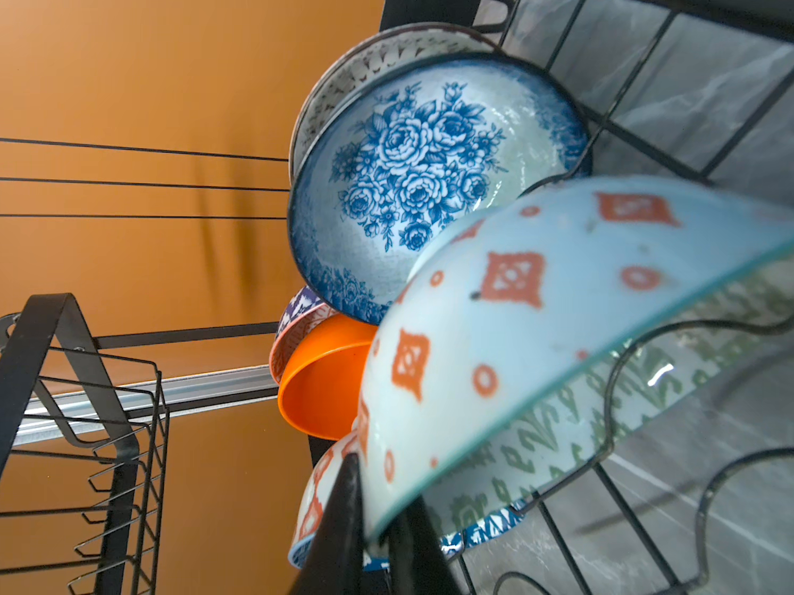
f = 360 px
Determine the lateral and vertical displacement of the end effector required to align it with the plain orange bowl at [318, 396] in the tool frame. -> 3.5 cm left, 9.3 cm down.
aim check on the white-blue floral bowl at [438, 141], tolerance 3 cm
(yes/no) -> No.
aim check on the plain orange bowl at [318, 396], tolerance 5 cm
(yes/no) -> No.
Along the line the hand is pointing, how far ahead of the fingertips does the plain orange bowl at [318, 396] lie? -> 11.5 cm.
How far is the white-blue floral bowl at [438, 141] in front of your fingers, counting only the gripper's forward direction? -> 11.4 cm.
